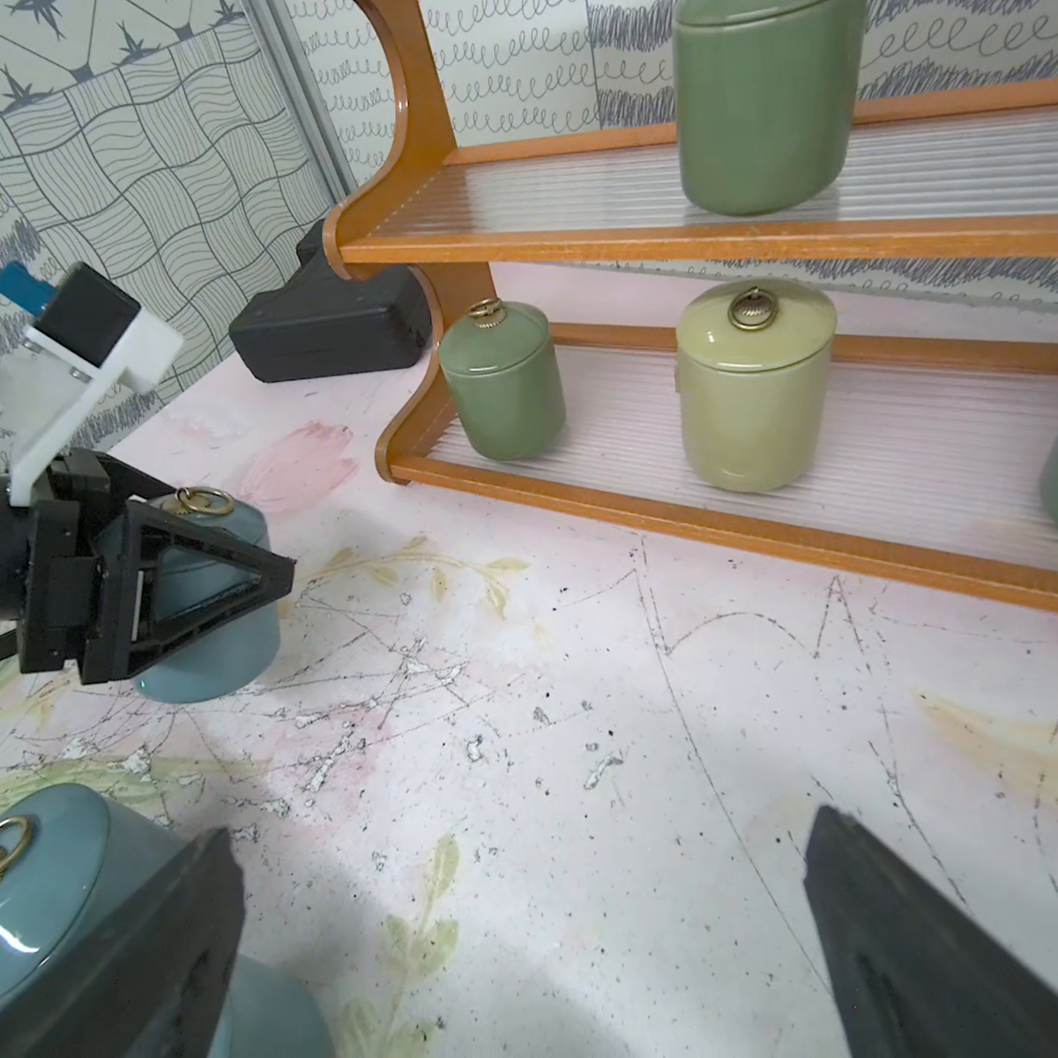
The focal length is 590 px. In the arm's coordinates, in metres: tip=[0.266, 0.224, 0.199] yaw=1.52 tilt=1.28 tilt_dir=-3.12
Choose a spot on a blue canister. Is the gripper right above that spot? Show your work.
Blue canister: pixel (72, 850)
Where the gripper would land: (631, 1043)
Error right in the picture ≈ -0.207 m
Error up in the picture ≈ 0.049 m
Picture right, in the arm's axes = (cos(yaw), sin(yaw)) = (cos(1.52), sin(1.52)) = (0.051, 0.999)
Picture up, in the arm's axes = (-sin(yaw), cos(yaw)) = (-0.999, 0.051)
Move = error right × picture right + error up × picture up = -0.207 × (0.051, 0.999) + 0.049 × (-0.999, 0.051) = (-0.060, -0.204) m
Goal = tip + move = (0.266, 0.224) + (-0.060, -0.204) = (0.206, 0.020) m
Length of the move = √((-0.060)² + (-0.204)²) = 0.213 m
Lined up (within 0.02 m)? 0.213 ≥ 0.02, so no
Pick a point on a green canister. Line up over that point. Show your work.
Green canister: pixel (766, 56)
Where the gripper would land: (631, 1043)
Error right in the picture ≈ 0.104 m
Error up in the picture ≈ 0.248 m
Picture right, in the arm's axes = (cos(yaw), sin(yaw)) = (cos(1.52), sin(1.52)) = (0.051, 0.999)
Picture up, in the arm's axes = (-sin(yaw), cos(yaw)) = (-0.999, 0.051)
Move = error right × picture right + error up × picture up = 0.104 × (0.051, 0.999) + 0.248 × (-0.999, 0.051) = (-0.242, 0.117) m
Goal = tip + move = (0.266, 0.224) + (-0.242, 0.117) = (0.024, 0.341) m
Length of the move = √((-0.242)² + 0.117²) = 0.269 m
Lined up before moving (within 0.02 m)? 0.269 ≥ 0.02, so no
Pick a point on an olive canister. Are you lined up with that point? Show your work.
Olive canister: pixel (754, 332)
Where the gripper would land: (631, 1043)
Error right in the picture ≈ 0.102 m
Error up in the picture ≈ 0.241 m
Picture right, in the arm's axes = (cos(yaw), sin(yaw)) = (cos(1.52), sin(1.52)) = (0.051, 0.999)
Picture up, in the arm's axes = (-sin(yaw), cos(yaw)) = (-0.999, 0.051)
Move = error right × picture right + error up × picture up = 0.102 × (0.051, 0.999) + 0.241 × (-0.999, 0.051) = (-0.236, 0.114) m
Goal = tip + move = (0.266, 0.224) + (-0.236, 0.114) = (0.030, 0.338) m
Length of the move = √((-0.236)² + 0.114²) = 0.262 m
Lined up (within 0.02 m)? 0.262 ≥ 0.02, so no
